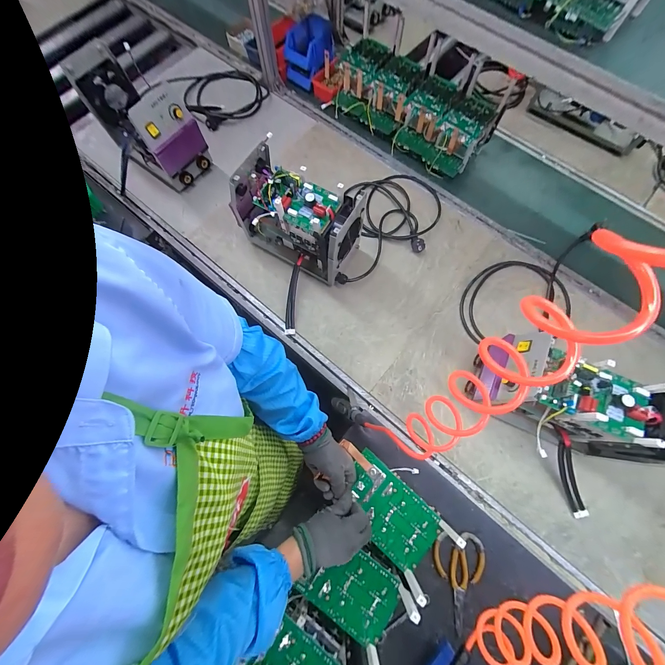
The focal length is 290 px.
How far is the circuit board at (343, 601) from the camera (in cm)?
50.7
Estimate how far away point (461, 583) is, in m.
0.605
